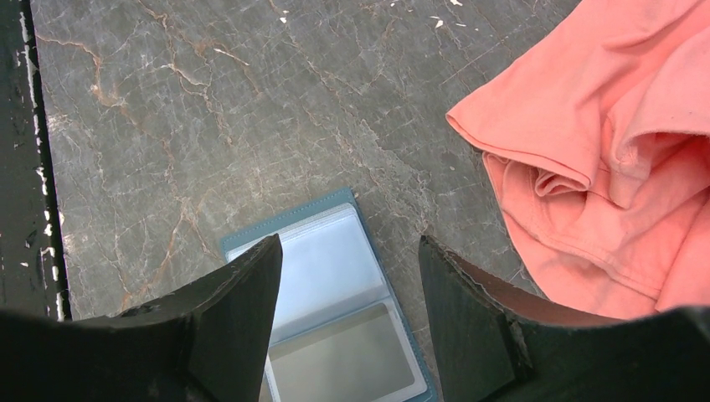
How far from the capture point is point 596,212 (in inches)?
8.96

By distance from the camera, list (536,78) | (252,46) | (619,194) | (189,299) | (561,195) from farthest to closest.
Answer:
1. (252,46)
2. (536,78)
3. (561,195)
4. (619,194)
5. (189,299)

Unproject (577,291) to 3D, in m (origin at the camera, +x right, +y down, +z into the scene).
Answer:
(0.153, 0.061, 0.245)

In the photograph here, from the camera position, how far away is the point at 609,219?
8.85 inches

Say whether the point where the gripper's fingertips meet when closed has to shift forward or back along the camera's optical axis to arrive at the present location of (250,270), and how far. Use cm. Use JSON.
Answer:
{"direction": "back", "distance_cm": 4.6}

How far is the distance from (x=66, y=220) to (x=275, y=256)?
0.784 feet

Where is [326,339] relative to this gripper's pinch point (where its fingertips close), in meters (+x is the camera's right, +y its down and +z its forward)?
(-0.016, 0.074, 0.089)

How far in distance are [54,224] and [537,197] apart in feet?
1.175

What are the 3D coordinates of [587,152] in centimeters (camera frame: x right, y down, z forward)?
(14.5, -3.1, 22.2)

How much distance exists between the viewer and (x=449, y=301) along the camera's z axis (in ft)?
0.339

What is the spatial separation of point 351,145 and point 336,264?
0.092 metres

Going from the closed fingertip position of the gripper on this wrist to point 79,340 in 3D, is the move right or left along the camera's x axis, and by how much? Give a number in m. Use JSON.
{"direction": "left", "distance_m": 0.031}

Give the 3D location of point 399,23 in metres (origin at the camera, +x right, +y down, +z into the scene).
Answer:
(0.038, -0.147, 0.295)

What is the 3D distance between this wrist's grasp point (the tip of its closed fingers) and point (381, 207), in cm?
12.1

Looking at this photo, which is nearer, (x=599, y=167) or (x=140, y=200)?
(x=599, y=167)

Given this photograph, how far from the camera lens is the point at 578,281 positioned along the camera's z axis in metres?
0.246

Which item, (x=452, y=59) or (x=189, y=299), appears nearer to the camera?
(x=189, y=299)

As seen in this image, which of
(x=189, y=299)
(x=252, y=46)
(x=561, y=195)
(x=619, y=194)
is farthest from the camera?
(x=252, y=46)

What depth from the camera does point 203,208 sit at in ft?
0.895

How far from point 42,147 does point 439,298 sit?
0.335 m

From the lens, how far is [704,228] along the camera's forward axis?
239 mm

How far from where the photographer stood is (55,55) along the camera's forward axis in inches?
11.93

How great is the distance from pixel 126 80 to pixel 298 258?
0.687ft

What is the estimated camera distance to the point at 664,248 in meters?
0.248

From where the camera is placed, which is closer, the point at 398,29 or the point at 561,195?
the point at 561,195

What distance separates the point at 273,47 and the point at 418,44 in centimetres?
11.8

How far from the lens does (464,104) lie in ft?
0.900
